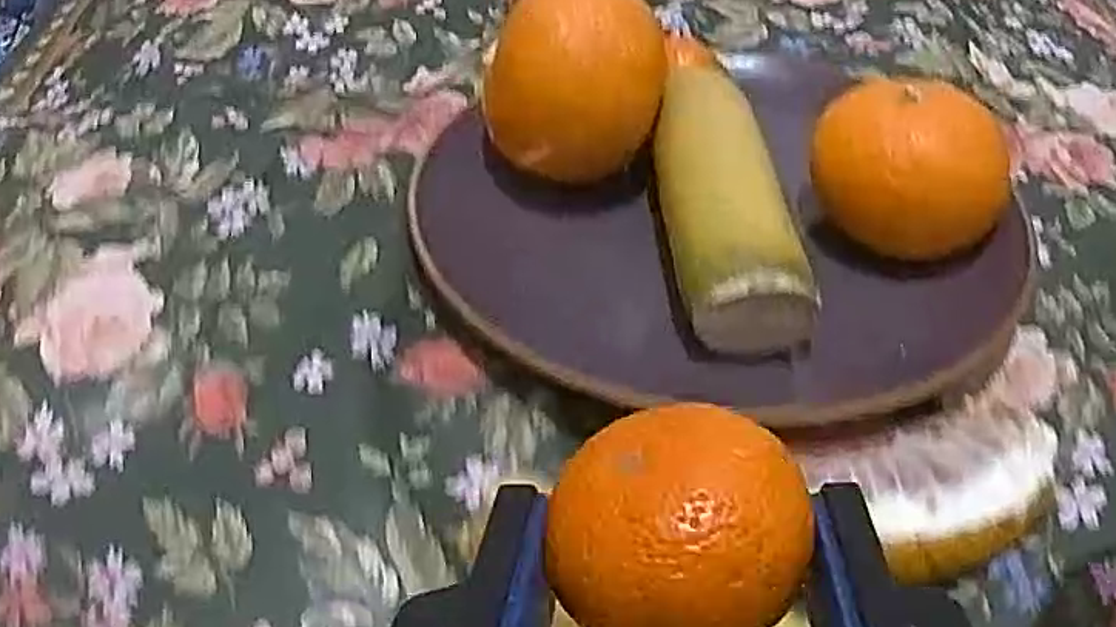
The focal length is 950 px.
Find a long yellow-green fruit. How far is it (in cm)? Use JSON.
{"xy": [739, 258], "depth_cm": 23.6}
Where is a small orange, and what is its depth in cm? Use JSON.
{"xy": [679, 521], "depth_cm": 10.2}
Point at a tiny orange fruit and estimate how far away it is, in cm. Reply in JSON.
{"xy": [575, 76], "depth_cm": 27.0}
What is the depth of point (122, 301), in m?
0.226
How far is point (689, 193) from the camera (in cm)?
25.9
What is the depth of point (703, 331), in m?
0.240
